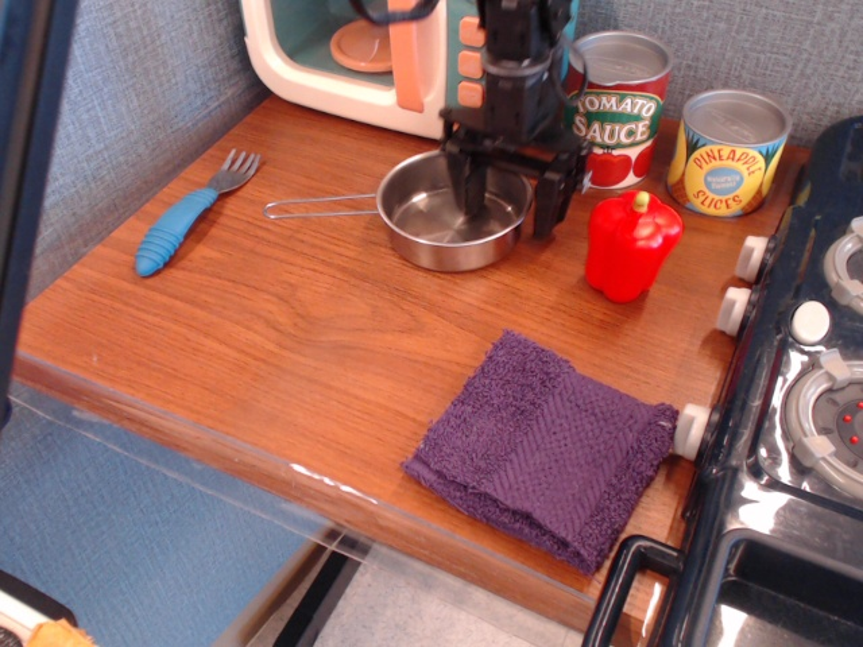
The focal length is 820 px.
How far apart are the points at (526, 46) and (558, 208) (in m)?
0.098
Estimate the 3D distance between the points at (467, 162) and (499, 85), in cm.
6.1
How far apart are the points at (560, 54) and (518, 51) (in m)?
0.044
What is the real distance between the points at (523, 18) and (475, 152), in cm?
9.9
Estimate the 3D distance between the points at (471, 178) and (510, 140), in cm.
5.0
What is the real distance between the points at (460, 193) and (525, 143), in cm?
6.4
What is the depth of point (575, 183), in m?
0.484
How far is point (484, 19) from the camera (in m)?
0.453
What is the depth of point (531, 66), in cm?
44.7
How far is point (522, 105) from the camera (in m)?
0.463
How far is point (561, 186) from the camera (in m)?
0.481
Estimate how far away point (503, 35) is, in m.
0.441
